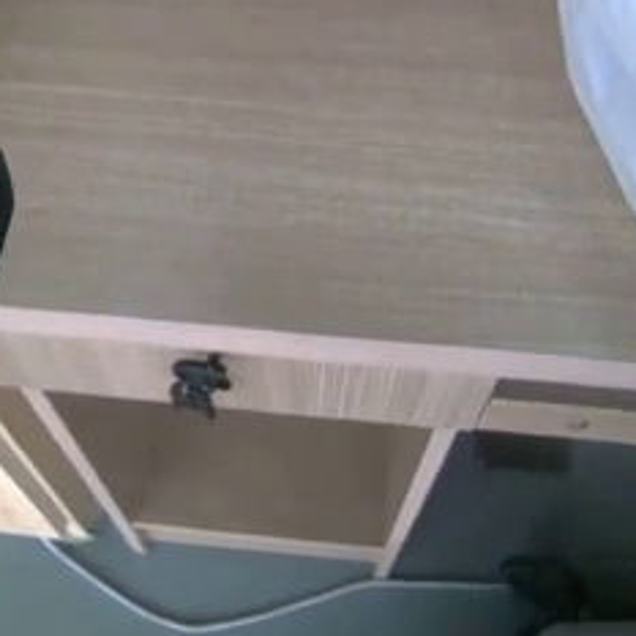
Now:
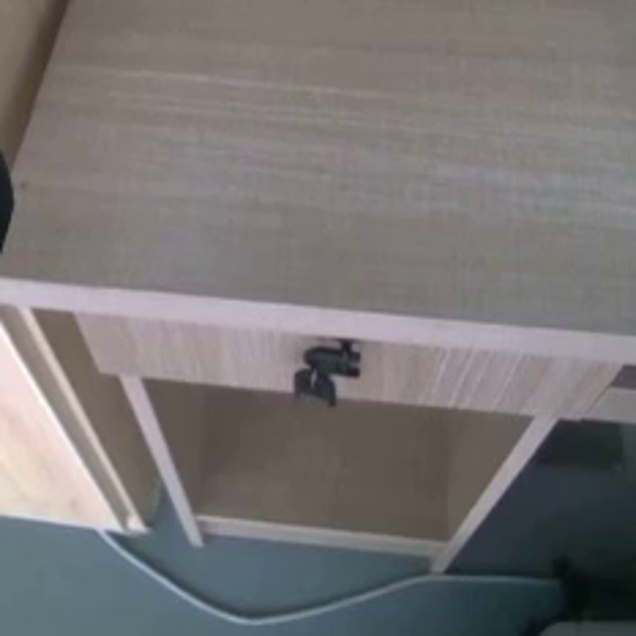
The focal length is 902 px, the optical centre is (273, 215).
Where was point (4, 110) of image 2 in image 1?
out of view
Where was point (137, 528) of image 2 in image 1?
[78, 535]
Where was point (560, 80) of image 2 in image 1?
[438, 89]
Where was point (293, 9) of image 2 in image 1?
[175, 19]
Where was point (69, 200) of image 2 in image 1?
out of view
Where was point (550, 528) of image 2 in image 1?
[495, 533]
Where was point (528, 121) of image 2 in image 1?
[401, 131]
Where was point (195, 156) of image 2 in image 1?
[63, 169]
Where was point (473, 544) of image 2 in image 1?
[408, 550]
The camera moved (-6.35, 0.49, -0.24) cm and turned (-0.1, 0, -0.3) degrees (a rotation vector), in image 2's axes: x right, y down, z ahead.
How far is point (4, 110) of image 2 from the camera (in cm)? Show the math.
Same point in image 1: out of view, so can't triangulate
Depth: about 45.3 cm
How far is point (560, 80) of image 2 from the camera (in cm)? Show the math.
Same point in image 1: (438, 89)
Lens distortion: small
With the camera's turn undone = (438, 89) rotated by (0.1, 0, 0.3) degrees = (439, 88)
Disparity in x = 439 - 560 = -121 px
Pixels from centre = 439 - 273 = 166 px
Depth = (focal length * move right - pixels from centre * move ahead) / disparity = (902 * (-6.35) - 166 * (-0.24)) / (-121) = (-5727.7 - (-39.84)) / (-121) = -5687.86 / (-121) = 47.0 cm
